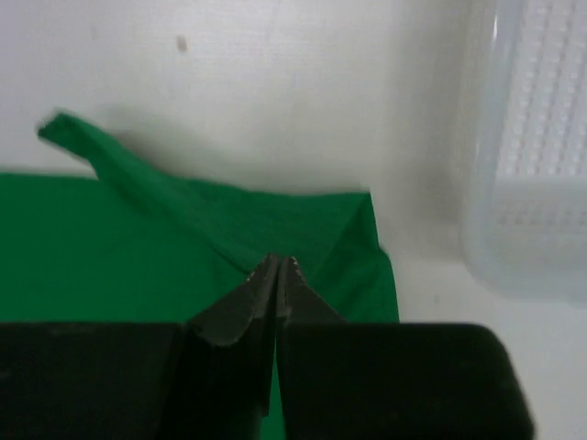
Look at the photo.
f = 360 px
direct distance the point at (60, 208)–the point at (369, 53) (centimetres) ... 24
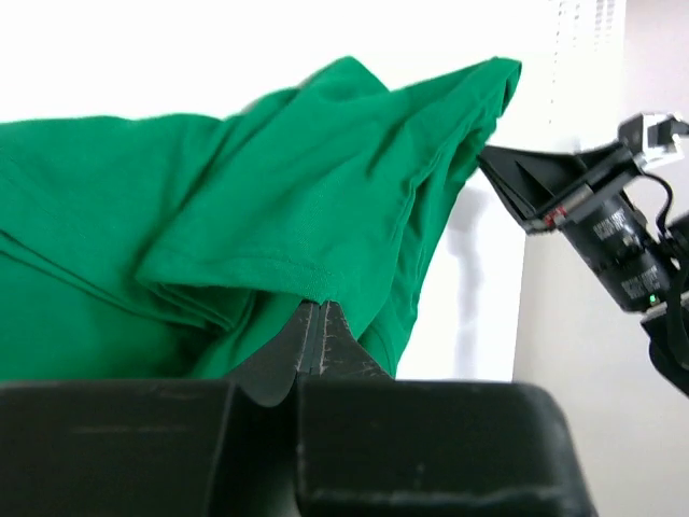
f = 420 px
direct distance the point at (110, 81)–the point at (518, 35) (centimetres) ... 55
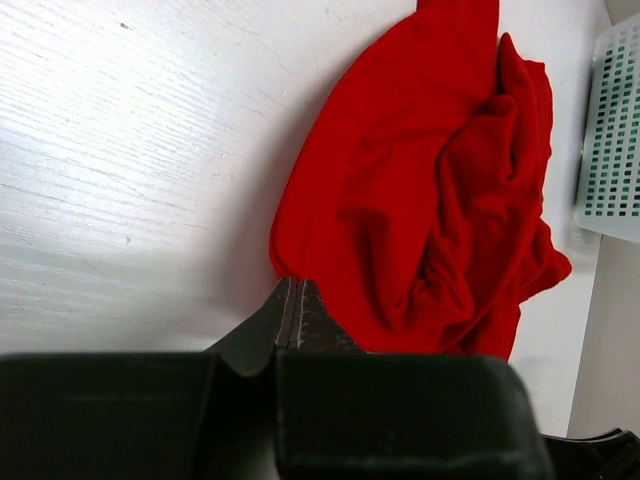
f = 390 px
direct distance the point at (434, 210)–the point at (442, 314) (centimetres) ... 7
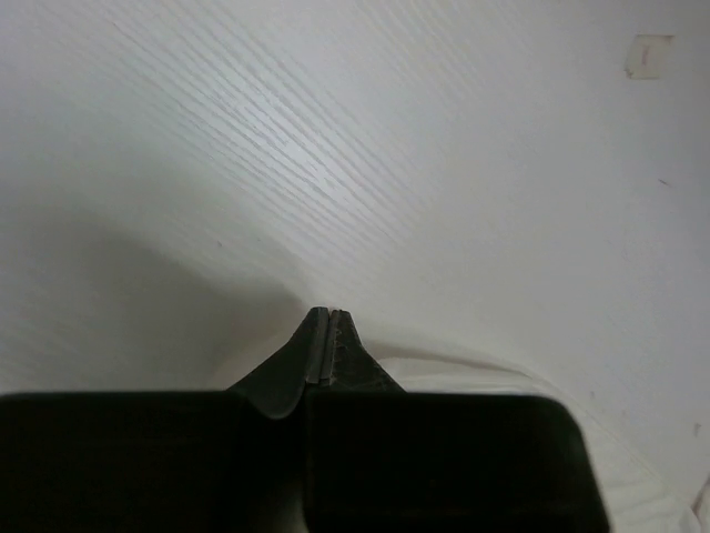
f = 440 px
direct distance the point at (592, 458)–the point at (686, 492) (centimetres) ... 12
